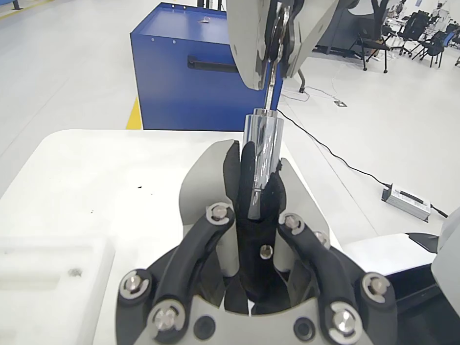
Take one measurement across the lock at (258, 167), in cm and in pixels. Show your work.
Physical span ≈ 5.6 cm
Edge pixels: (252, 219), (265, 109)
Apparent span = √((265 − 252)² + (219 − 109)²) = 111 px
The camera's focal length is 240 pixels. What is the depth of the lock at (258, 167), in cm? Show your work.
Depth = focal length × physical span / apparent span = 240 × 5.6 / 111 = 12.1 cm
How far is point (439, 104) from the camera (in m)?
3.170
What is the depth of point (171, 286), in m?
0.065
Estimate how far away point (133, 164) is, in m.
0.512
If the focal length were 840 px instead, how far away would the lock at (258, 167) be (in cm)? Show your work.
Depth = focal length × physical span / apparent span = 840 × 5.6 / 111 = 42.4 cm
